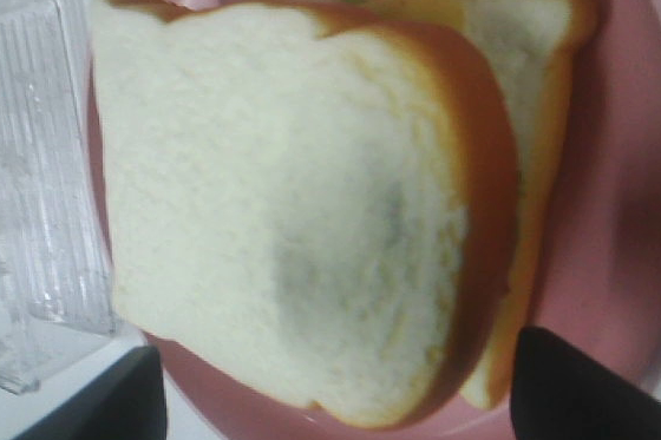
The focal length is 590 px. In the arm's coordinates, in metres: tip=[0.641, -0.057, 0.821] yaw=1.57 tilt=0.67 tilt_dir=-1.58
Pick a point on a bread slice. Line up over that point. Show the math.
Bread slice: at (530, 30)
Spot straight below the gripper: (467, 270)
Offset right in the picture ≈ 0.014 m
Offset up in the picture ≈ 0.066 m
Picture right, in the arm's axes = (cos(yaw), sin(yaw)) = (cos(1.57), sin(1.57)) = (0.001, 1.000)
Picture up, in the arm's axes = (-sin(yaw), cos(yaw)) = (-1.000, 0.001)
Move = offset right · picture right + offset up · picture up = 0.014 · (0.001, 1.000) + 0.066 · (-1.000, 0.001) = (-0.066, 0.014) m
Target = tip + move = (0.641, -0.057) + (-0.066, 0.014) = (0.575, -0.043) m
Length of the move = √((-0.066)² + 0.014²) = 0.067 m
Lined up before the move (within 0.02 m)? 0.067 ≥ 0.02, so no
